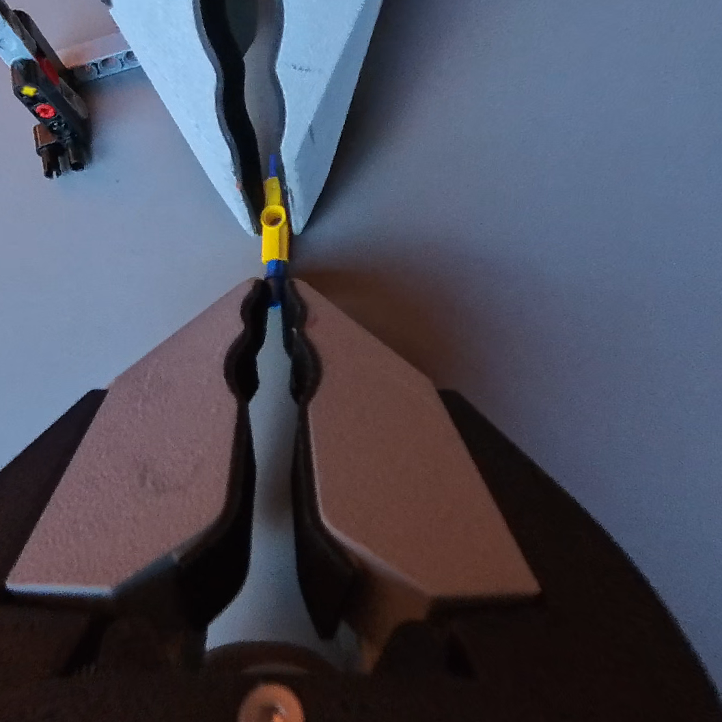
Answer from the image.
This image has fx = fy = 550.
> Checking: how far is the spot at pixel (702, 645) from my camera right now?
Approx. 14.2cm.
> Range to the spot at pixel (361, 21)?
Approx. 11.6cm.
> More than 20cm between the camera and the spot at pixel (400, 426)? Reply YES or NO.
NO.
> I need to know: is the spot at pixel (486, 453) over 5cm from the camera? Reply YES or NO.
YES.
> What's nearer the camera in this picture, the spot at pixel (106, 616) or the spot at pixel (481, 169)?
The spot at pixel (106, 616).
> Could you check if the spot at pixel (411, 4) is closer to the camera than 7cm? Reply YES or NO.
NO.
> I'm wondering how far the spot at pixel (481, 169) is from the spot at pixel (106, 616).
Approx. 14.5cm.
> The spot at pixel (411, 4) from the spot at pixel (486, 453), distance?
Approx. 14.9cm.
